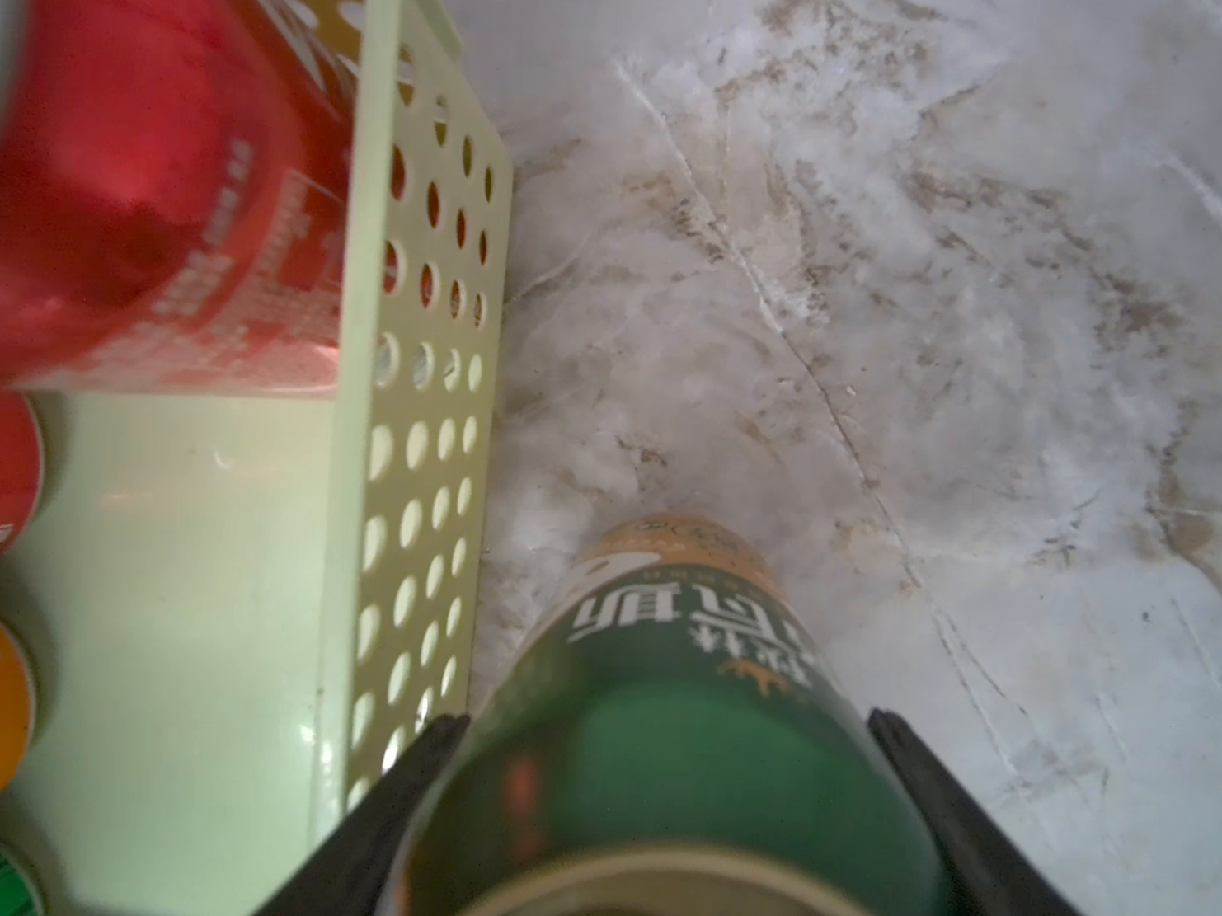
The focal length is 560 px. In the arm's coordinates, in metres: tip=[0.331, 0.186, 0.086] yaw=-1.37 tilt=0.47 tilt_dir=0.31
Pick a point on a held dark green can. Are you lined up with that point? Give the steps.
Held dark green can: pixel (661, 756)
Going straight down, the gripper lands at: (685, 611)
Error right in the image ~ 0.001 m
Error up in the image ~ 0.019 m, after correcting for the viewing angle (in raw pixels, the point is below the landing spot)
Image right, in the arm's axes = (cos(yaw), sin(yaw)) = (cos(-1.37), sin(-1.37)) = (0.199, -0.980)
Image up, in the arm's axes = (-sin(yaw), cos(yaw)) = (0.980, 0.199)
Move = error right * image right + error up * image up = 0.001 * (0.199, -0.980) + 0.019 * (0.980, 0.199) = (0.019, 0.003) m
New position = tip + move = (0.331, 0.186) + (0.019, 0.003) = (0.350, 0.189) m
Distance to move = sqrt(0.019**2 + 0.003**2) = 0.019 m
Lined up (within 0.02 m)? 0.019 < 0.02, so yes
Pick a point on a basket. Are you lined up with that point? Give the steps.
Basket: pixel (420, 467)
Going straight down, the gripper lands at: (685, 611)
Error right in the image ~ -0.049 m
Error up in the image ~ 0.043 m
Image right, in the arm's axes = (cos(yaw), sin(yaw)) = (cos(-1.37), sin(-1.37)) = (0.199, -0.980)
Image up, in the arm's axes = (-sin(yaw), cos(yaw)) = (0.980, 0.199)
Move = error right * image right + error up * image up = -0.049 * (0.199, -0.980) + 0.043 * (0.980, 0.199) = (0.032, 0.057) m
New position = tip + move = (0.331, 0.186) + (0.032, 0.057) = (0.363, 0.243) m
Distance to move = sqrt(0.032**2 + 0.057**2) = 0.065 m
Lined up (within 0.02 m)? 0.065 >= 0.02, so no
